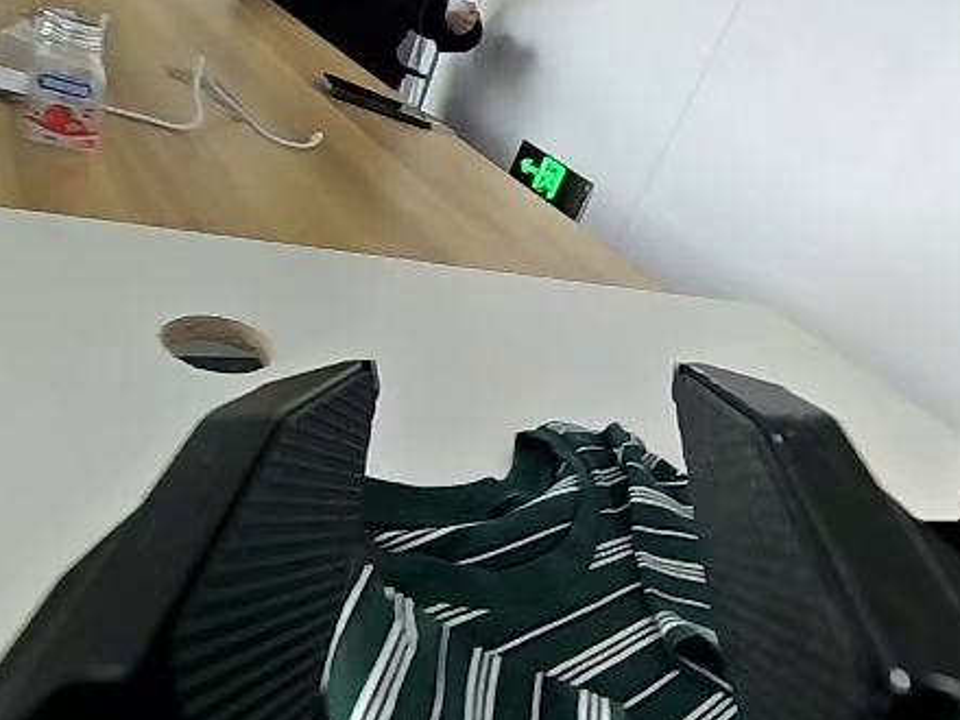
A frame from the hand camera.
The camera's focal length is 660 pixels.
How long does the small bottle at [66, 94] measure from end to end? Answer in millimeters.
80 mm
Which is farther away in this picture, the small bottle at [66, 94] or the striped cloth?
the small bottle
